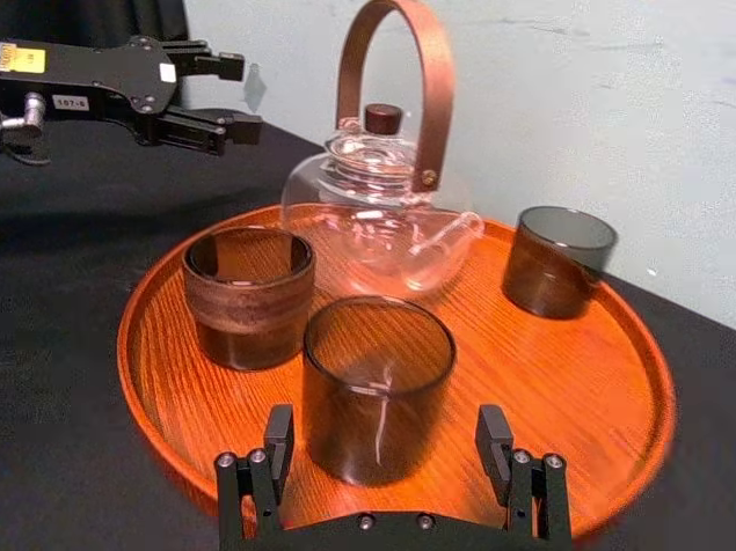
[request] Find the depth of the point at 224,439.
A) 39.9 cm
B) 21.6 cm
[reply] B
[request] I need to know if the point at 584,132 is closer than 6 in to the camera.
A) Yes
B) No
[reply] B
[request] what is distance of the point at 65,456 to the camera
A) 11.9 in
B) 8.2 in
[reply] B
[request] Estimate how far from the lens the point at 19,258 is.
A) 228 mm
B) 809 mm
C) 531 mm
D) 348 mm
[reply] D
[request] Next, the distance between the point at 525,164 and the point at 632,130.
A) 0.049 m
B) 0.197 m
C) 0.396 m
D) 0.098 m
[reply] D
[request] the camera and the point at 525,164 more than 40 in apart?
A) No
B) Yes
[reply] A
